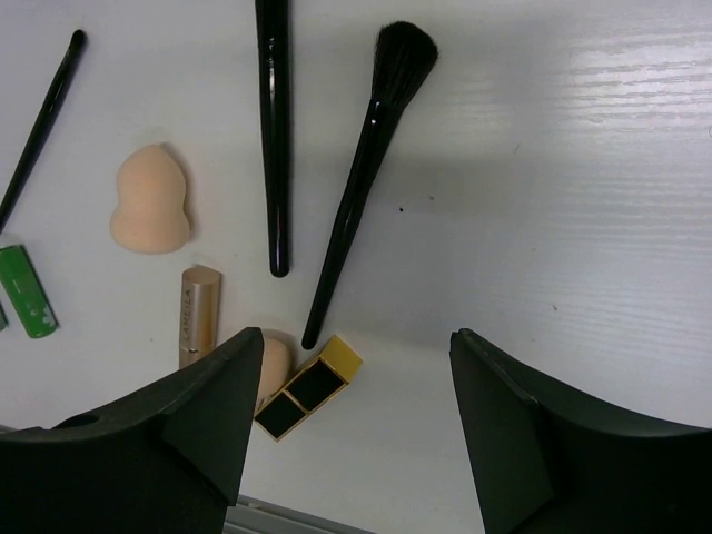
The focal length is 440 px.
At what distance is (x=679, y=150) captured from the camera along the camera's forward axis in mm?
165

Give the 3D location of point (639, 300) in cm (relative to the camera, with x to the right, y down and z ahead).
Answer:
(12.0, 1.2, 18.9)

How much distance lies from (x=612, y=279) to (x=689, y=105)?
0.07 m

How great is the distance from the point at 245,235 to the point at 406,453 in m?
0.16

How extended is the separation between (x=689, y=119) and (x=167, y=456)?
0.650 ft

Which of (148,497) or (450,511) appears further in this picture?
(450,511)

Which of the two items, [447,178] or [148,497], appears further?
[447,178]

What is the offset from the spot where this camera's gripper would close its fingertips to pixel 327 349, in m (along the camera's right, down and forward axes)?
(-0.017, 0.020, 0.088)

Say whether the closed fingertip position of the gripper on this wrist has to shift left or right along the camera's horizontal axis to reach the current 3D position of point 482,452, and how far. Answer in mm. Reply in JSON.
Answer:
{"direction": "right", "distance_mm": 33}

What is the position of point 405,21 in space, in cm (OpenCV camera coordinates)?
(1.7, -10.1, 17.6)

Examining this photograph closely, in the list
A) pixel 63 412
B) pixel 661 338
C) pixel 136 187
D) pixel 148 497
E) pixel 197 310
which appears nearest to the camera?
pixel 148 497

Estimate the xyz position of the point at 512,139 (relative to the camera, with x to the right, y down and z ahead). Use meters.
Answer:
(0.062, -0.056, 0.182)

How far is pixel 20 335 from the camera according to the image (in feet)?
1.15

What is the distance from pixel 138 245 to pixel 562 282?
8.21 inches

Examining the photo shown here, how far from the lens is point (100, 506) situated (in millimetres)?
58

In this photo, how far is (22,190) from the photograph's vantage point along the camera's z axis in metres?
0.29

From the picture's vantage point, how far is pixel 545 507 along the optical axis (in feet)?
0.24

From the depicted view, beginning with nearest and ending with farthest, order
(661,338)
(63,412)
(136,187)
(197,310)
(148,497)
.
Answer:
1. (148,497)
2. (661,338)
3. (136,187)
4. (197,310)
5. (63,412)

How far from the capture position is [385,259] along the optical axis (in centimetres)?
22.1

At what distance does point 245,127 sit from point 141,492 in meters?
0.19

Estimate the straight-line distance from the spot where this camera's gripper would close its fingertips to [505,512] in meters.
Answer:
0.07

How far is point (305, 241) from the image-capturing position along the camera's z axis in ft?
0.76

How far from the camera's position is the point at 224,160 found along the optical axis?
230 millimetres

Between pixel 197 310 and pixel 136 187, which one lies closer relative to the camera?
pixel 136 187

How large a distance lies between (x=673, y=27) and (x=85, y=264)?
0.34 metres

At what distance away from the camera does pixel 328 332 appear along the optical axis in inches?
9.80

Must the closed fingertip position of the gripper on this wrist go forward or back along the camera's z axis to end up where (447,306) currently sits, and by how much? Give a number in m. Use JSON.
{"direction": "forward", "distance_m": 0.071}
